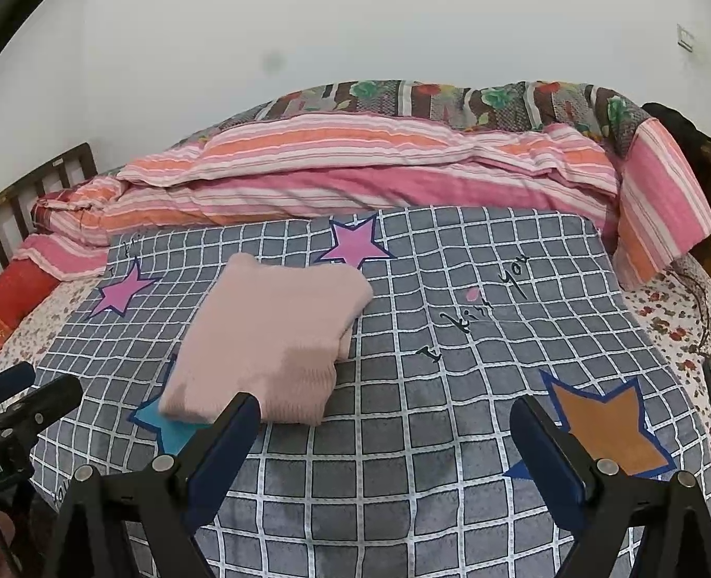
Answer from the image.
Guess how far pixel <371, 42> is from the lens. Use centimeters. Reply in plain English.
Pixel <371, 42> is at a depth of 57.0 centimeters.
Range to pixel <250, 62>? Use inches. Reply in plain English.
Measured from the camera, pixel <250, 62> is 25.7 inches away.
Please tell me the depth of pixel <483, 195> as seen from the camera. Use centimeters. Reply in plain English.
Looking through the camera, pixel <483, 195> is about 48.6 centimeters away.
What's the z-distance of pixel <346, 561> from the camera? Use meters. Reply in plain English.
Looking through the camera, pixel <346, 561> is about 0.181 meters away.
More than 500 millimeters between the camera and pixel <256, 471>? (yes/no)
No.
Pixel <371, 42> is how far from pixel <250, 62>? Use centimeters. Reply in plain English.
Going straight from pixel <250, 62> to pixel <371, 42> covers 32.1 centimeters.
